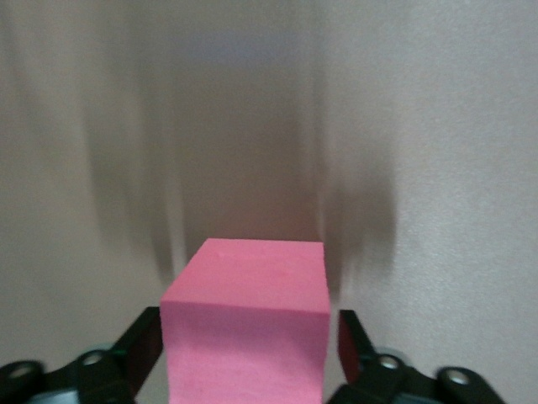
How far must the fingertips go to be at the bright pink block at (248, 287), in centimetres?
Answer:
It measures 5.6 centimetres.
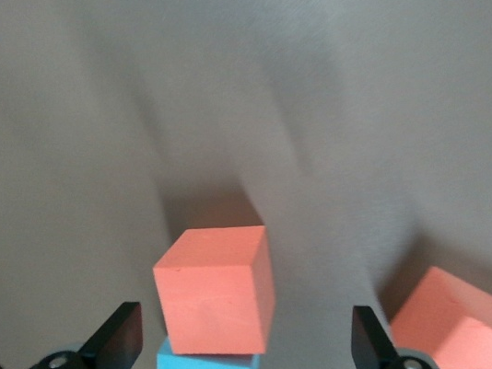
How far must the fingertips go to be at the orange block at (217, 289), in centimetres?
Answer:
It measures 4.9 centimetres.
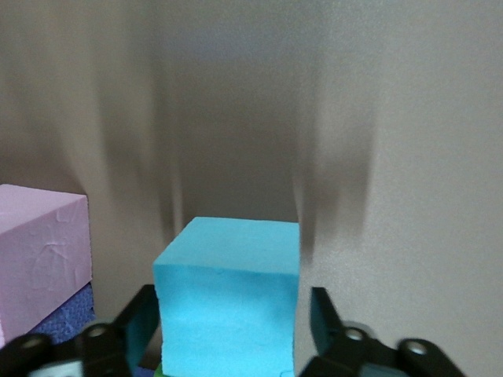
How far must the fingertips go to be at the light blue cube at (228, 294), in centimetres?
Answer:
It measures 4.8 centimetres.
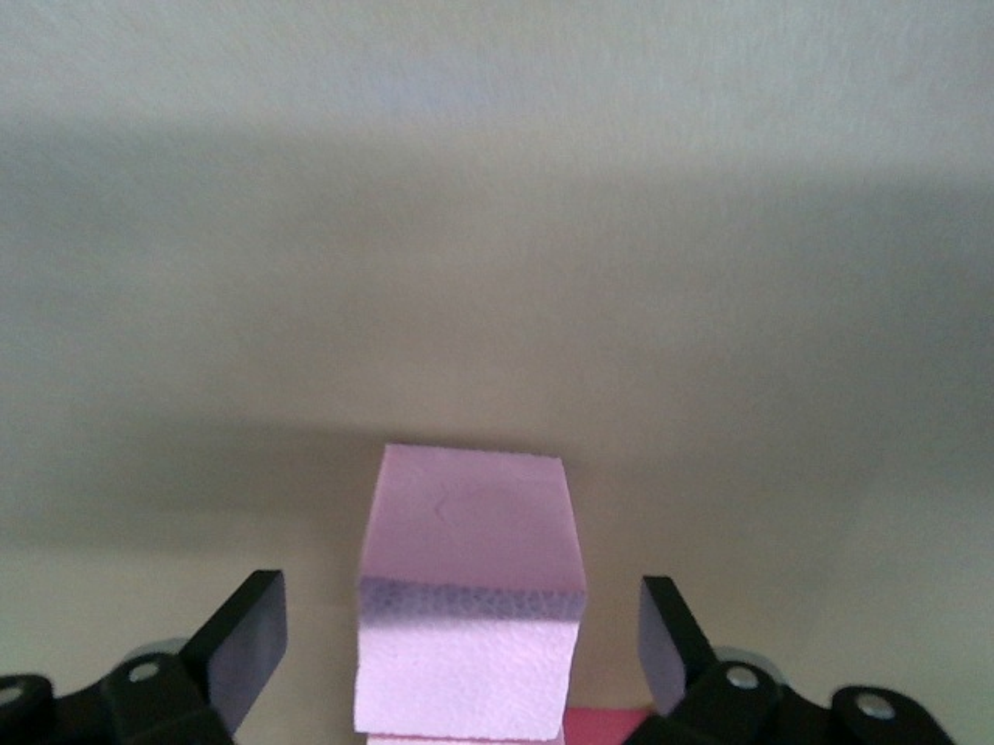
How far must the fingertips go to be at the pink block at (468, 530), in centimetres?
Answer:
It measures 2.0 centimetres.
